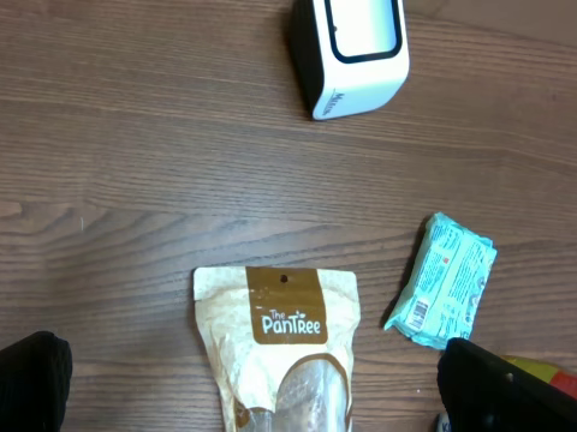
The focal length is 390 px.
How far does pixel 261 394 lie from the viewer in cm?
28.6

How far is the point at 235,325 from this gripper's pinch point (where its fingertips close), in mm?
212

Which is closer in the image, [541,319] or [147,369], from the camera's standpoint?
[147,369]

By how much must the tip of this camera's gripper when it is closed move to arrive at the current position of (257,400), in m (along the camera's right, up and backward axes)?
(-0.013, -0.101, -0.189)

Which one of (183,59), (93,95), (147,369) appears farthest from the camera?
(183,59)

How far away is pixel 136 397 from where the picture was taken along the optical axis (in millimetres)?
297

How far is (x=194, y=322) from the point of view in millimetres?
322

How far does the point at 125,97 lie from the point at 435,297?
33.6cm

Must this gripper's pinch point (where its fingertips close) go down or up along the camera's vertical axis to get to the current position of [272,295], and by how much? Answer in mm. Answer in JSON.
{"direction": "down", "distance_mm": 32}

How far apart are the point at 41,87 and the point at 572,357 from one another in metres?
0.59

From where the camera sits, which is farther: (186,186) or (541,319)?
(541,319)

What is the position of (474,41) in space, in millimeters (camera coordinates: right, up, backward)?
(219, 208, -483)

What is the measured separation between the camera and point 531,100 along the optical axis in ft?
1.63

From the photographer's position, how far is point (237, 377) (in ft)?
0.93

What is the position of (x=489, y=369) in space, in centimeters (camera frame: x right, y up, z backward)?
(4.0, -3.1, -8.1)

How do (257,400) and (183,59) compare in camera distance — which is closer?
(257,400)

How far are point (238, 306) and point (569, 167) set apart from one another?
0.44 meters

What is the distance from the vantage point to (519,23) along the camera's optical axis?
20.17 inches

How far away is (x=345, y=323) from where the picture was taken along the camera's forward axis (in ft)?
1.14

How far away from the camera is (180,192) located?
0.34m

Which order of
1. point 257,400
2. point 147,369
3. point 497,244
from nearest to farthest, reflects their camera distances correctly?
point 257,400 → point 147,369 → point 497,244

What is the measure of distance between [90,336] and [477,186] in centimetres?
41.3

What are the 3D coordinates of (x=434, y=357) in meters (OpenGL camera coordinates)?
(0.140, -0.137, -0.391)

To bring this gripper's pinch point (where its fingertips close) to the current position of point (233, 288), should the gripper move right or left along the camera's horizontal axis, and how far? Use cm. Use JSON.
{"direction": "left", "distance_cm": 3.5}

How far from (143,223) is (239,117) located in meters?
0.14

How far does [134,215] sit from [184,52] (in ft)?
0.54

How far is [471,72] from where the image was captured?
1.553 feet
